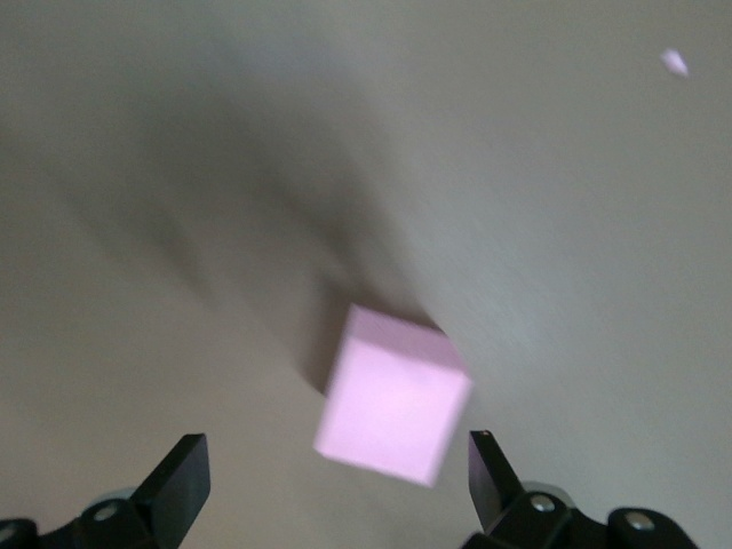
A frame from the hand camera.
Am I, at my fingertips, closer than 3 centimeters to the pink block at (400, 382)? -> No
